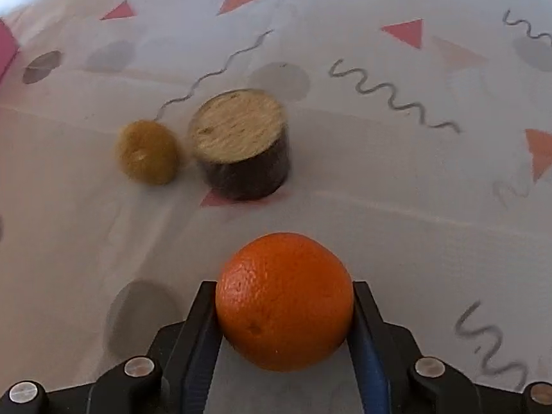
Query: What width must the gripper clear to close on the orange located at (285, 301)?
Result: 37 mm
